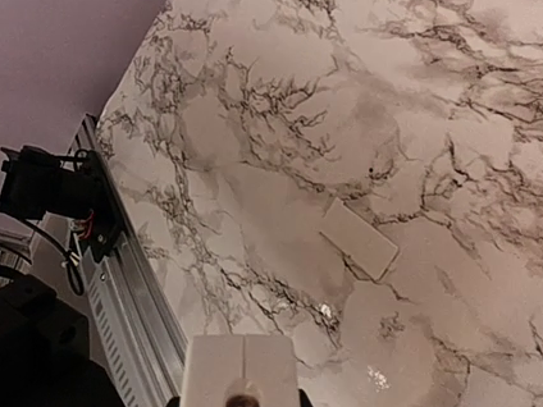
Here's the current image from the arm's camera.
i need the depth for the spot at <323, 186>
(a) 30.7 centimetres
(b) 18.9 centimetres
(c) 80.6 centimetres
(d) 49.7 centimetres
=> (a) 30.7 centimetres
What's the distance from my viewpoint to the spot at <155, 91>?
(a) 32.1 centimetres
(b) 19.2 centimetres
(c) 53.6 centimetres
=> (c) 53.6 centimetres
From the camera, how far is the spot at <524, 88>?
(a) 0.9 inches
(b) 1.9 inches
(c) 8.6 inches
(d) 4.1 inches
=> (c) 8.6 inches
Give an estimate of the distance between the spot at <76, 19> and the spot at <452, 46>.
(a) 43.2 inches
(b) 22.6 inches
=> (b) 22.6 inches
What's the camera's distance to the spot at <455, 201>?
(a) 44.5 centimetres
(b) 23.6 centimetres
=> (b) 23.6 centimetres
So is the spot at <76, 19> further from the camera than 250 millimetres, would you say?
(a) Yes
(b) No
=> (a) Yes
